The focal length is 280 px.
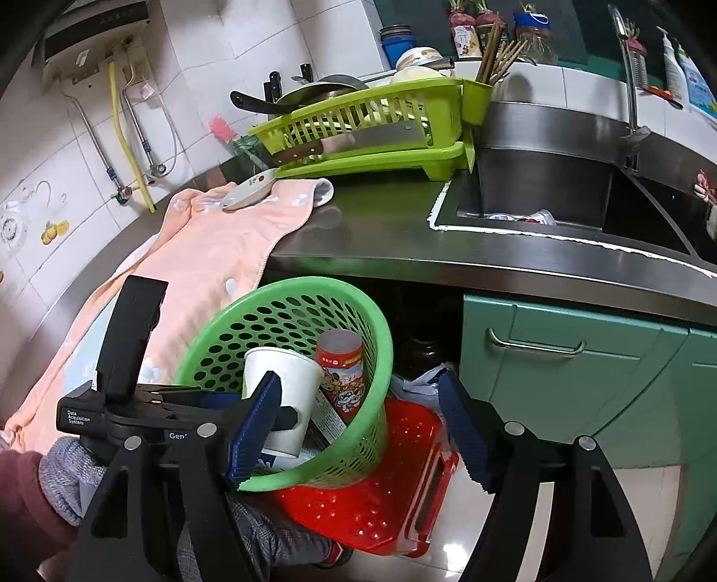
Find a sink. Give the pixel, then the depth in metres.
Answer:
(547, 188), 0.514 metres

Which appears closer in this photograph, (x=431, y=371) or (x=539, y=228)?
(x=539, y=228)

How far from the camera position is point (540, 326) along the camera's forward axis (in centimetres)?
26.5

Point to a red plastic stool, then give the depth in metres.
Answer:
(381, 506), 0.341 metres

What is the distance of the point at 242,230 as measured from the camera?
1.501 ft

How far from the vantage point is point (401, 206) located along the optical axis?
0.385m

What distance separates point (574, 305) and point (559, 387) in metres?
0.160

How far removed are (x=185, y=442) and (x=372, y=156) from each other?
1.520ft

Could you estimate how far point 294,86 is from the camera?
2.058ft

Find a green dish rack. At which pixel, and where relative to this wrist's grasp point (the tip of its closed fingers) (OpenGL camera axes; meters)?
[446, 113], offset (0.134, 0.328, -0.202)

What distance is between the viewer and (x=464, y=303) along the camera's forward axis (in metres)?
0.296

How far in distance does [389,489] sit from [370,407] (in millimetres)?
257

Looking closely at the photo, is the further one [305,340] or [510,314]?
[305,340]

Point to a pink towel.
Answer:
(215, 251)

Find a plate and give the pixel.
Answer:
(249, 190)

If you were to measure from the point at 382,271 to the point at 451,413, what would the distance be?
0.763 feet

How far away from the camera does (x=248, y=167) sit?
2.331 feet

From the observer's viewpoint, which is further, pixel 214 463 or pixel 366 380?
pixel 366 380

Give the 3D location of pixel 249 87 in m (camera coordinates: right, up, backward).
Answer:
(-0.364, 0.734, -0.659)

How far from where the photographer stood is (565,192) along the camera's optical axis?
494mm

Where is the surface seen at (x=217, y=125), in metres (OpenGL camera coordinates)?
(-0.405, 0.519, -0.595)

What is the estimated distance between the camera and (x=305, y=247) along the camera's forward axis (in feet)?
1.205
